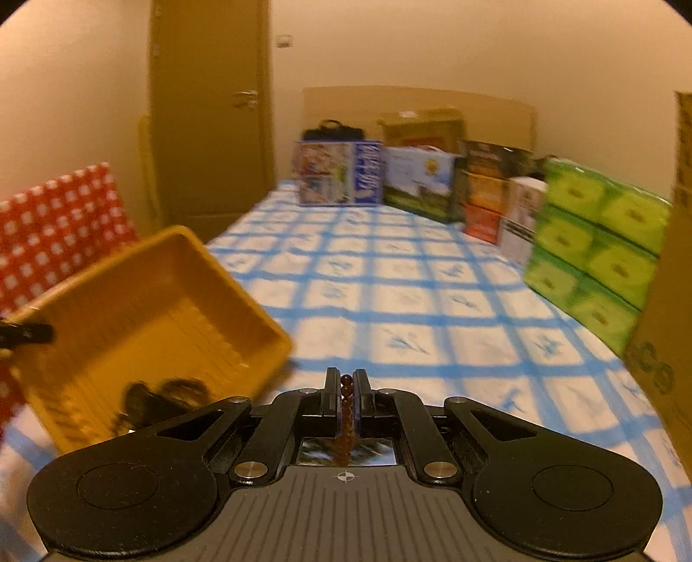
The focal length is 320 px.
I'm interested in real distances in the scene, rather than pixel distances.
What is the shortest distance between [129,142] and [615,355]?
8.278 feet

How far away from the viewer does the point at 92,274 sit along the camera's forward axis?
0.26 m

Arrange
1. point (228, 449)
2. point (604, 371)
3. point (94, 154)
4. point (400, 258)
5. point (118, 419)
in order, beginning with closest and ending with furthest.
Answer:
point (228, 449)
point (118, 419)
point (604, 371)
point (400, 258)
point (94, 154)

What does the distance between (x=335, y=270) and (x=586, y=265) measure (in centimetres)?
45.4

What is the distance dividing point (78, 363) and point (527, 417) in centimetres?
48.7

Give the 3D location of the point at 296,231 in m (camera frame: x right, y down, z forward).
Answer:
(-0.125, -0.178, 0.828)

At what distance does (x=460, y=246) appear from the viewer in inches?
28.58

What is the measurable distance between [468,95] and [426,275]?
148.5 cm

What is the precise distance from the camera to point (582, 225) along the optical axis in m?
0.42

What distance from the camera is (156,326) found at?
1.118 feet

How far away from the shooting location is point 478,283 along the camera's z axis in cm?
56.1

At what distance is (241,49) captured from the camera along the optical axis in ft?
4.87

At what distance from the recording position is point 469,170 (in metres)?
0.75

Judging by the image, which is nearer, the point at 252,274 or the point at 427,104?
the point at 252,274

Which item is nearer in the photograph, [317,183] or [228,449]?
[228,449]

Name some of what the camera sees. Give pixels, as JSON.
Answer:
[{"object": "brown bead strand", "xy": [347, 416]}]

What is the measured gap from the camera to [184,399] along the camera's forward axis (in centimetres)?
29.5

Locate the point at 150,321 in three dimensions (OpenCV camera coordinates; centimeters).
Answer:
(-23.2, 2.7, 33.8)
